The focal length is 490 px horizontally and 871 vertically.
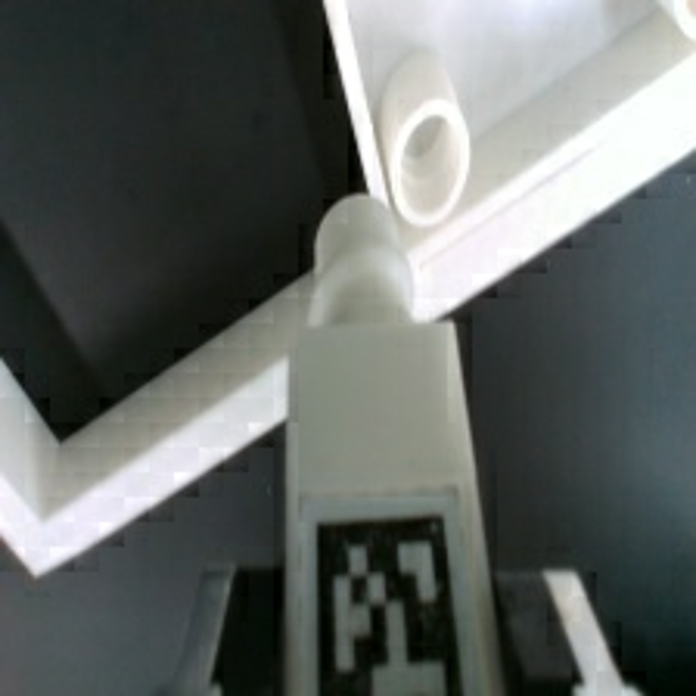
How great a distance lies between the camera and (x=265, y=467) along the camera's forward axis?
0.986ft

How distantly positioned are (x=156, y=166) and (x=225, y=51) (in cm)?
4.4

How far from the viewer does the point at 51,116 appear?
204mm

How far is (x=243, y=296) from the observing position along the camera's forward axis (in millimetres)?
251

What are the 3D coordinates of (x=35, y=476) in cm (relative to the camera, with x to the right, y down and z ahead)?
(-16.1, 3.8, 25.0)

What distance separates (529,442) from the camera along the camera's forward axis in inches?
12.75

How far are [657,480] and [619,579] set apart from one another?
70 millimetres

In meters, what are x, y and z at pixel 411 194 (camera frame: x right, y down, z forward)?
(0.026, -0.037, 0.214)

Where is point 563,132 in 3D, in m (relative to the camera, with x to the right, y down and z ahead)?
(0.091, -0.051, 0.212)

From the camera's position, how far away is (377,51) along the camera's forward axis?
0.21 meters

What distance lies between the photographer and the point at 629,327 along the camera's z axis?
296 mm

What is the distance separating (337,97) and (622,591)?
35.3 cm

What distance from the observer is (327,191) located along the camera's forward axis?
9.22 inches

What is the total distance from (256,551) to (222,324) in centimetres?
11.2

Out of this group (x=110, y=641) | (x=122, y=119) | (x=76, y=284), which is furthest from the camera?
(x=110, y=641)

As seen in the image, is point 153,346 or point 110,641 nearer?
point 153,346

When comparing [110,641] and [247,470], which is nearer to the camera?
[247,470]

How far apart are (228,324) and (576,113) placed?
0.573 feet

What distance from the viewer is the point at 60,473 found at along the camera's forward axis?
25.9 centimetres

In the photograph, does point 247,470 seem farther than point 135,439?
Yes

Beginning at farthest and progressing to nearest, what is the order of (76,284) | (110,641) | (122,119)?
1. (110,641)
2. (76,284)
3. (122,119)

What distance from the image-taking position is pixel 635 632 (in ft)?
1.46
